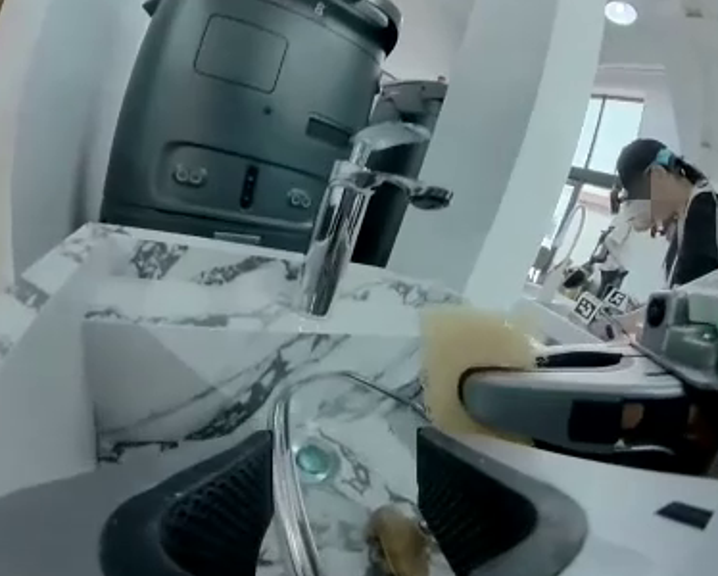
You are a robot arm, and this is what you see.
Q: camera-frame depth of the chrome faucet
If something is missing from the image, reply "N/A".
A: 261 millimeters.
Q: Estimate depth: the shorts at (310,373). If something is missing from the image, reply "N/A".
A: N/A
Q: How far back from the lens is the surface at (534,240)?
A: 567 millimeters.
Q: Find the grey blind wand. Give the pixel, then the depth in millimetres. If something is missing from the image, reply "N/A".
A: N/A
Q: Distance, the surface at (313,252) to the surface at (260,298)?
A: 73 millimeters.
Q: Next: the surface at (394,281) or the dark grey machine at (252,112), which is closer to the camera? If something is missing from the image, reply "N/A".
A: The surface at (394,281).
